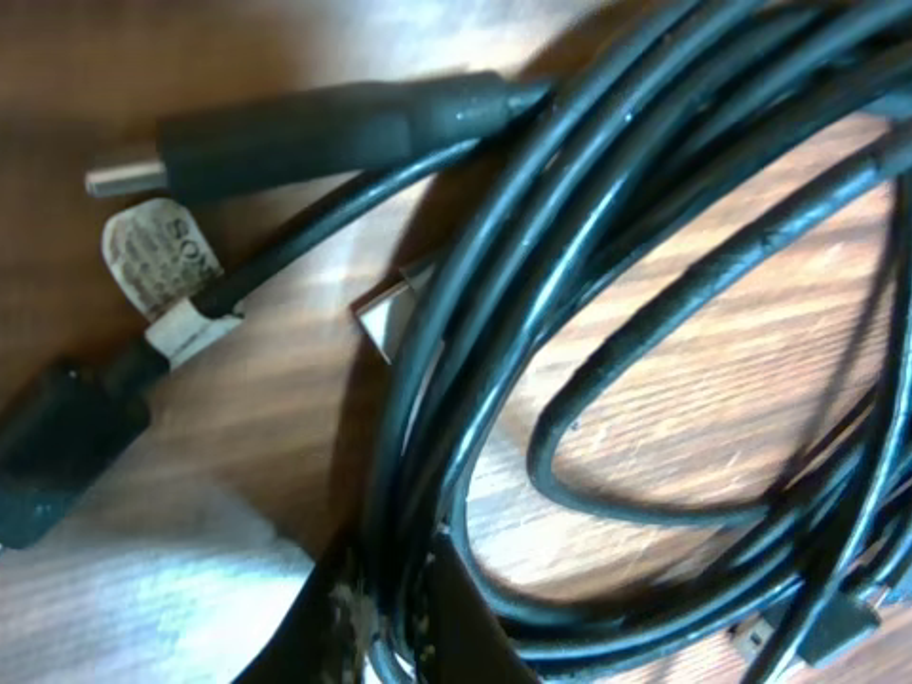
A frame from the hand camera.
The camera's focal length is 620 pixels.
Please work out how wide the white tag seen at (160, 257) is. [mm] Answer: 10 mm.
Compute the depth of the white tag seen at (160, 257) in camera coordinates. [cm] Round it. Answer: 7 cm.
